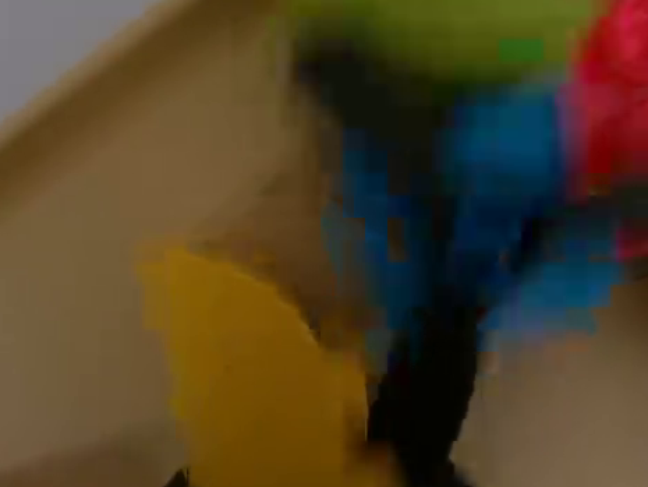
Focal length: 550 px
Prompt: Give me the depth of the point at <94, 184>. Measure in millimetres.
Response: 97 mm

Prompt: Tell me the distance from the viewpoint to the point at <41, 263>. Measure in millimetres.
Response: 98 mm

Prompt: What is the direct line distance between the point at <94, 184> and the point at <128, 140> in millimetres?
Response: 10 mm

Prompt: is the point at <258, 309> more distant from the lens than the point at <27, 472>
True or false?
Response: False

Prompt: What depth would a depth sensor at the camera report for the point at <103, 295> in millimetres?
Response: 98 mm

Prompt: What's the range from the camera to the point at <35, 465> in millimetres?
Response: 100 mm

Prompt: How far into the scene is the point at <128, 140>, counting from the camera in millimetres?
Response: 97 mm

